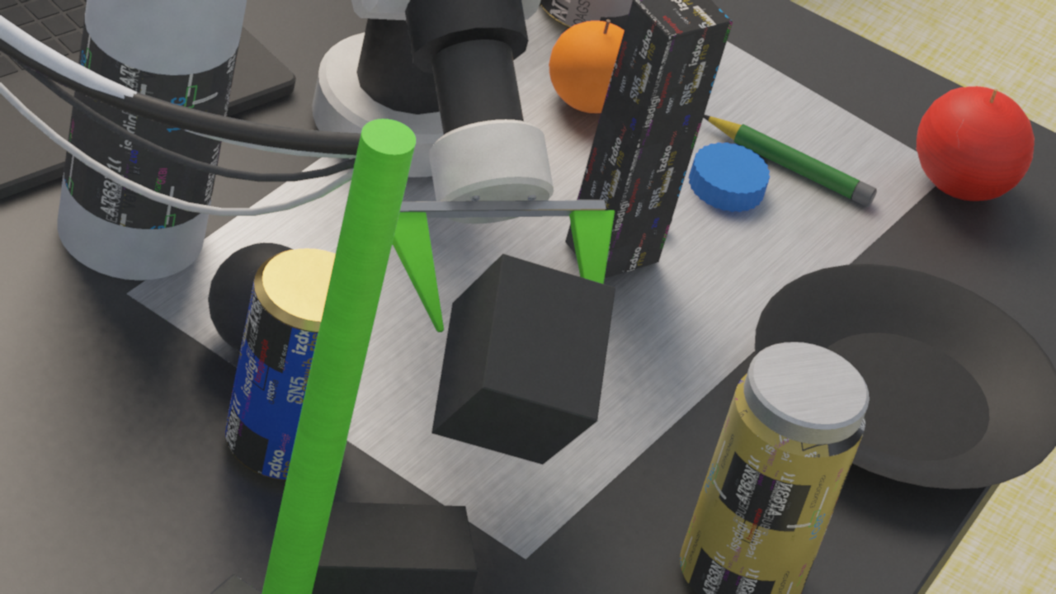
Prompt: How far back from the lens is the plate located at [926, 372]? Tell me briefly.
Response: Roughly 1.90 m.

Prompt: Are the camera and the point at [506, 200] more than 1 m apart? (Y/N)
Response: Y.

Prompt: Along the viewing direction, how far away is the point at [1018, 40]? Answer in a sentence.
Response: The point at [1018, 40] sits about 3.61 m away.

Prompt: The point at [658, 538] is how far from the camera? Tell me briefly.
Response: Roughly 1.75 m.

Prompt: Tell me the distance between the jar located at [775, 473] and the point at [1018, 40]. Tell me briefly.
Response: Straight line: 2.06 m.

